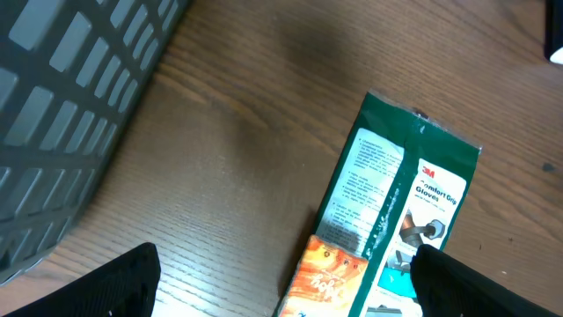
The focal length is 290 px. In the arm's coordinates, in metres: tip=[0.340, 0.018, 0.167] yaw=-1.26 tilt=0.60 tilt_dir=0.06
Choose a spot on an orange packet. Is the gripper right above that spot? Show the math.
Orange packet: at (331, 269)
Where the gripper would land: (249, 217)
Gap right in the image: about 0.065 m
Gap up in the image: about -0.039 m
Image right, in the arm's axes = (cos(yaw), sin(yaw)) = (cos(-1.26), sin(-1.26)) = (0.306, -0.952)
Image up, in the arm's axes = (-sin(yaw), cos(yaw)) = (0.952, 0.306)
Move = gap right * image right + gap up * image up = 0.065 * (0.306, -0.952) + (-0.039) * (0.952, 0.306) = (-0.017, -0.074) m
New position = tip + move = (0.340, 0.018) + (-0.017, -0.074) = (0.323, -0.056) m
Length of the move = sqrt((-0.017)^2 + (-0.074)^2) = 0.076 m
Lined up (within 0.02 m)? 0.076 >= 0.02, so no
